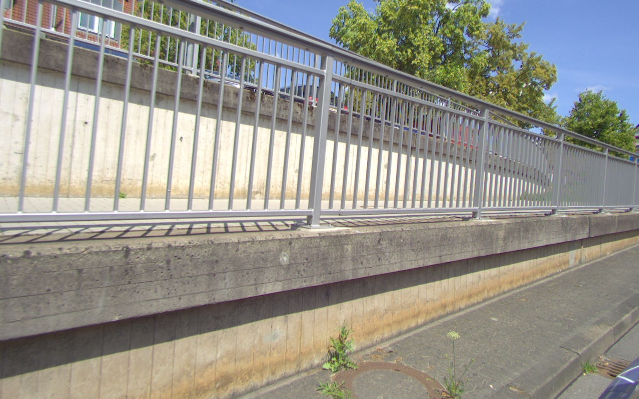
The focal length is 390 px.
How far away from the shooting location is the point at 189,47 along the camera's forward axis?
7.10 ft

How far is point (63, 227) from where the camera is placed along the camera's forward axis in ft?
7.00

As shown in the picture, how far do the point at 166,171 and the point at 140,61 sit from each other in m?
3.92

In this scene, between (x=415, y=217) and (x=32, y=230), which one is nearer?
(x=32, y=230)

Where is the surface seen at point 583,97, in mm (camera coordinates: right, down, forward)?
(21748, -8144, 32580)

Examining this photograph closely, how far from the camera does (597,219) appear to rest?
6812mm

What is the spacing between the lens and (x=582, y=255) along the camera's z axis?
660cm

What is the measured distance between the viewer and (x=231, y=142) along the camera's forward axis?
249 inches

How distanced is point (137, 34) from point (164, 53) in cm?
15

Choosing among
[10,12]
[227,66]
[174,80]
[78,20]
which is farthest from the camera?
[174,80]

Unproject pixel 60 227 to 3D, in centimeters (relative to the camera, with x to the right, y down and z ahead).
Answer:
(-140, 14, 212)

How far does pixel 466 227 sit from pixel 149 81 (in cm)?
443

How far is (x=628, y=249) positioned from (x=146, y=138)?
9.35m

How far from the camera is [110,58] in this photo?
193 centimetres

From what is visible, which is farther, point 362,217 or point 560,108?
point 560,108

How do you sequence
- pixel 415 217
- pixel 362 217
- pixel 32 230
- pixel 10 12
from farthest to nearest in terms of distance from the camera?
pixel 415 217
pixel 362 217
pixel 32 230
pixel 10 12

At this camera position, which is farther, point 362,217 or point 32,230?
point 362,217

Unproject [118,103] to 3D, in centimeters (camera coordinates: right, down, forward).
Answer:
(-262, -121, 505)

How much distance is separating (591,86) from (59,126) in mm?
38623

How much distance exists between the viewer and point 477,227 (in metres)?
4.11

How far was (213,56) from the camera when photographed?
2.24m

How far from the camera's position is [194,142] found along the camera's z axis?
19.4 feet

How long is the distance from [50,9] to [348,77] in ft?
6.30
